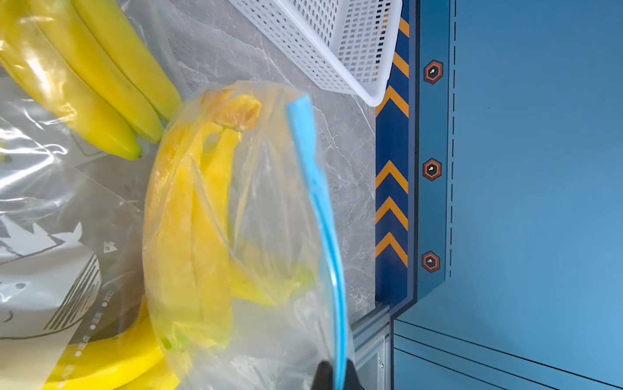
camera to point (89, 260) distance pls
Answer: About 0.257m
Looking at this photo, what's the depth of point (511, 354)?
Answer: About 0.541m
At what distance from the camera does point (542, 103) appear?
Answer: About 0.501m
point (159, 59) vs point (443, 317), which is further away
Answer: Point (443, 317)
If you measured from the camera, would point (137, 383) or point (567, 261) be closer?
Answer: Point (137, 383)
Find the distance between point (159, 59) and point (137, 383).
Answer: About 0.288m
